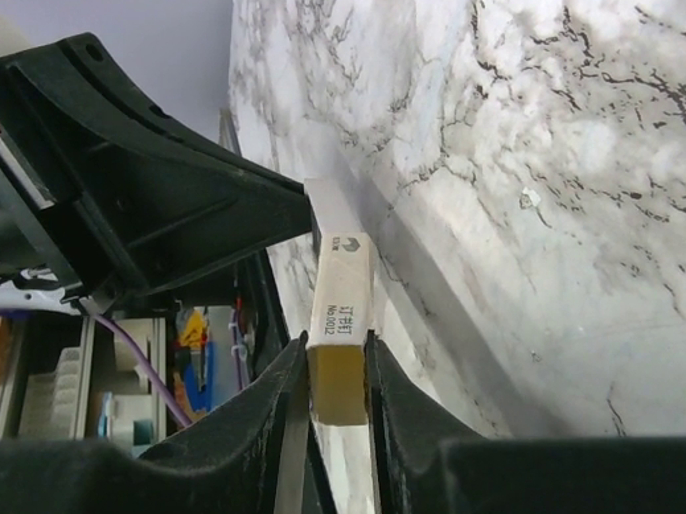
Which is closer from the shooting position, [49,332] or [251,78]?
[251,78]

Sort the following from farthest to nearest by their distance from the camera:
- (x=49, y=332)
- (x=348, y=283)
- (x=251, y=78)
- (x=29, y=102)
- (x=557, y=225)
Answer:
(x=49, y=332), (x=251, y=78), (x=29, y=102), (x=348, y=283), (x=557, y=225)

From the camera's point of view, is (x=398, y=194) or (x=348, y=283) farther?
(x=398, y=194)

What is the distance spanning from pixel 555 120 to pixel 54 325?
307.2 cm

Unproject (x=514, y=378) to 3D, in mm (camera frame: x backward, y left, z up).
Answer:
(-131, -44, -31)

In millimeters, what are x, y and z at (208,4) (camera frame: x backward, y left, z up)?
(-629, 159, 298)

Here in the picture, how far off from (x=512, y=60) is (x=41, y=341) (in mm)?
3017

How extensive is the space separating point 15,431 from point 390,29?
2728 mm

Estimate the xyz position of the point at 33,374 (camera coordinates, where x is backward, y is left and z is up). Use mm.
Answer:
(-2529, 1506, -574)

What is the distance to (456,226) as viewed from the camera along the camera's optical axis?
0.519 feet

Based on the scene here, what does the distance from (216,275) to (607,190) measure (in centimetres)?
44.5

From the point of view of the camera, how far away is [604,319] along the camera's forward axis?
10.4cm

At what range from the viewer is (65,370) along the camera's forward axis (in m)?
2.532

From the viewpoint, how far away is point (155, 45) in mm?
644

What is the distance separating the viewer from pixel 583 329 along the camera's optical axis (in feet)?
0.359

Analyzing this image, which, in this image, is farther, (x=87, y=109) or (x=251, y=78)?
(x=251, y=78)

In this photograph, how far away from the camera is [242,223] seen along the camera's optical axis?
21.8cm

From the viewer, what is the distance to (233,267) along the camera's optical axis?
20.15 inches

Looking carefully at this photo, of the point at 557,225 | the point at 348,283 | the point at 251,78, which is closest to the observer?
the point at 557,225

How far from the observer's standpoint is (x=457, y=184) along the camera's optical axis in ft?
0.516

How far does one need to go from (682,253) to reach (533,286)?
40mm

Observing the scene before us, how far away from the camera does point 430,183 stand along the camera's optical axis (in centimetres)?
17.4

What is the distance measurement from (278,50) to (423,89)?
244mm
